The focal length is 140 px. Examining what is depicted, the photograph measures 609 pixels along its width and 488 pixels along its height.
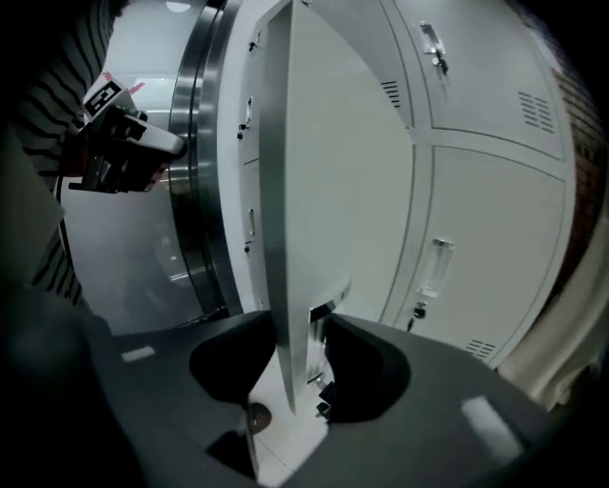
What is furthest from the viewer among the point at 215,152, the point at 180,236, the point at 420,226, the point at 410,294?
the point at 180,236

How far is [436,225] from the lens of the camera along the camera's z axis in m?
0.179

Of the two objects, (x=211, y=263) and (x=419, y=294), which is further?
(x=211, y=263)

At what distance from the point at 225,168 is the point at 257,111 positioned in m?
0.244

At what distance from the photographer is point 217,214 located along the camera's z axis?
19.74 inches

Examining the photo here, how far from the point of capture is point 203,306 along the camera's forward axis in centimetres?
61.4

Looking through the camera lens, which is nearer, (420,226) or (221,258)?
(420,226)

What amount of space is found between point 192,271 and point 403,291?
0.775m

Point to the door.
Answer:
[333,172]

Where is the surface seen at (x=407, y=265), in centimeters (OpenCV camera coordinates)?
(18.3, 4.2, 22.2)

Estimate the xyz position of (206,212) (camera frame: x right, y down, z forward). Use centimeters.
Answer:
(-36.7, -11.1, 46.8)

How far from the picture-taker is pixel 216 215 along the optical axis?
1.639ft

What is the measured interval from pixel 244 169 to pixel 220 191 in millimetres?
127

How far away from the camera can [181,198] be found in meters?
0.465

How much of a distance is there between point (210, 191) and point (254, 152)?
21.3cm

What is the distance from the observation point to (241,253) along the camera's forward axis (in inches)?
24.52

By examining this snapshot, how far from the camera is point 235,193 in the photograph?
54.9cm

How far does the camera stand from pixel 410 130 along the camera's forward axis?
16.4 cm
